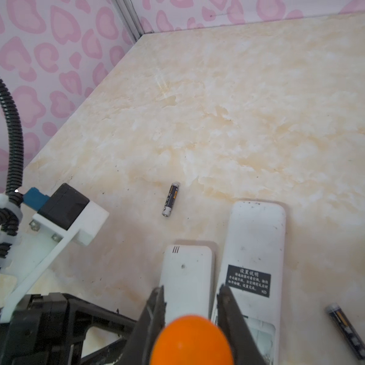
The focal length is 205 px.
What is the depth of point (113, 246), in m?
0.268
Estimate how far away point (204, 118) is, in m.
0.326
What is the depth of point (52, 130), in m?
0.551
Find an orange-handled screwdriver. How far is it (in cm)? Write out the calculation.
Position in the image: (192, 341)
Opposite edges: (156, 339), (227, 339)
Span in the image = 227 - 156 = 71 px
Real span ≈ 2.2 cm
Depth = focal length × real span / span in the image = 205 × 2.2 / 71 = 6.4 cm
